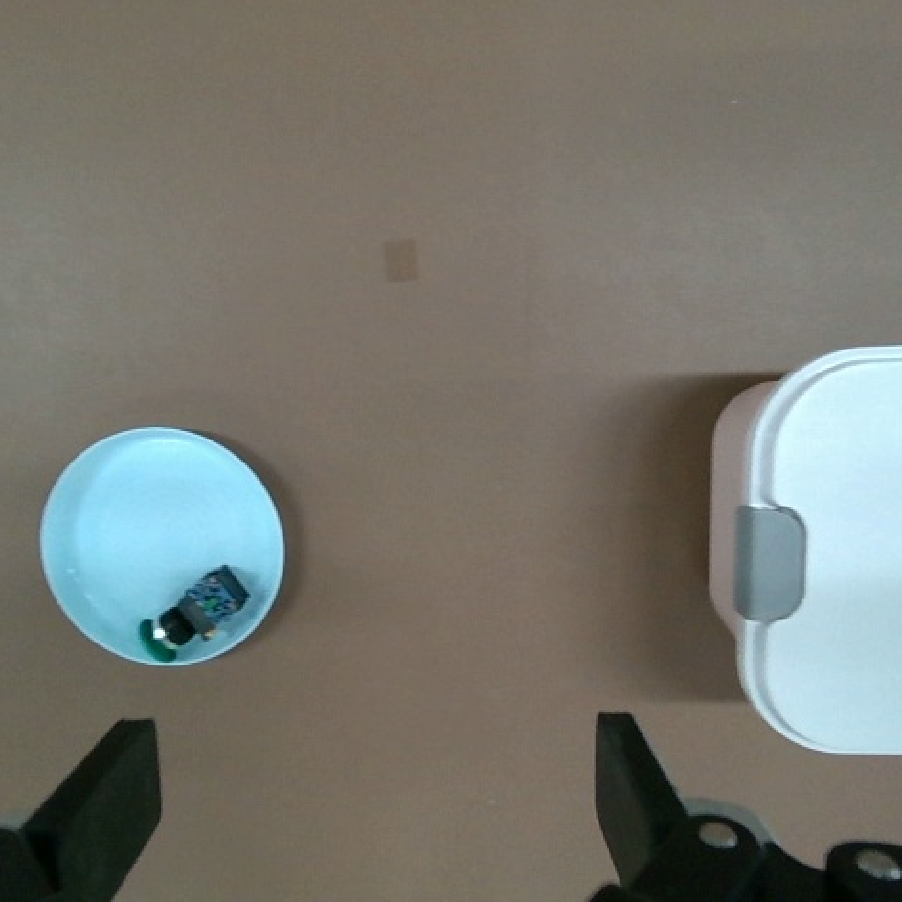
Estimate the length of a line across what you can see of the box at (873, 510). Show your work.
Physical size ≈ 23.3 cm
Endpoints: (873, 347), (873, 753)
Size in the image = 753 - 347 = 406 px
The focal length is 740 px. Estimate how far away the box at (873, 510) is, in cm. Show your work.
Distance = focal length × physical size / size in the image = 740 × 23.3 / 406 = 42.5 cm
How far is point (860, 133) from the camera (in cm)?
52.6
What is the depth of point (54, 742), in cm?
60.2
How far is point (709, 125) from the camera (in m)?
0.529
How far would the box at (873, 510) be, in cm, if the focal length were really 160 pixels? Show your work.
Distance = focal length × physical size / size in the image = 160 × 23.3 / 406 = 9.2 cm
